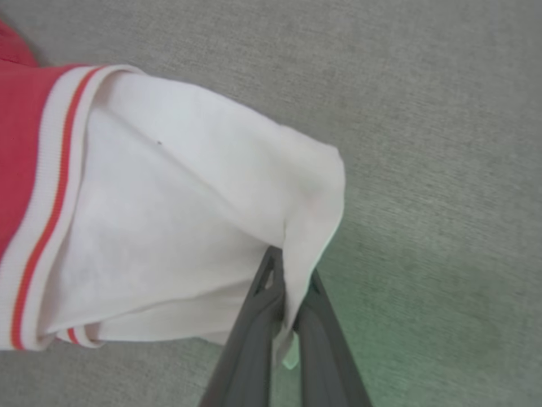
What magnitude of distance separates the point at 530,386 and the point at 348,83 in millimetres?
168

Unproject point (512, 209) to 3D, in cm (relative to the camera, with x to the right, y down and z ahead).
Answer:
(11.9, 0.3, 13.1)

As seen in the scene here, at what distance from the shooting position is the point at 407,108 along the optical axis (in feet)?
0.48

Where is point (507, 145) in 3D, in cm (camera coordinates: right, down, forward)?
(12.4, -3.0, 14.0)

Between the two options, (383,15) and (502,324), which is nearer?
(502,324)

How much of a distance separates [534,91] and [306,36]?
0.442 ft

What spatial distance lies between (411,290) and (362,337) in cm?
3.1

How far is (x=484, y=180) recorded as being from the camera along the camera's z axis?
0.443 feet

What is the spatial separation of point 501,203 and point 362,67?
0.329 feet

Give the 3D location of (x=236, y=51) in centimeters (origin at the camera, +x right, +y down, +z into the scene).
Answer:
(-1.9, -8.4, 15.5)

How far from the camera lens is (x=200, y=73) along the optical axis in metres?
0.15

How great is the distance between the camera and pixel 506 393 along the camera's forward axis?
4.53 inches

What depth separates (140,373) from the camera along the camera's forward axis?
4.97 inches

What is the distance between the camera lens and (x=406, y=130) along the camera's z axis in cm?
14.2

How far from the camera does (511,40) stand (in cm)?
16.0

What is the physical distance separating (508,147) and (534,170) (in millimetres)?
17

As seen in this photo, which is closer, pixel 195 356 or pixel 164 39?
pixel 195 356

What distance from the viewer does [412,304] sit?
123 mm

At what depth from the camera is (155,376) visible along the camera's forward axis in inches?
4.95

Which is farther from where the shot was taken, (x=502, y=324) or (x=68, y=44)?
(x=68, y=44)

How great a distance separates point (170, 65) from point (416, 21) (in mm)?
148
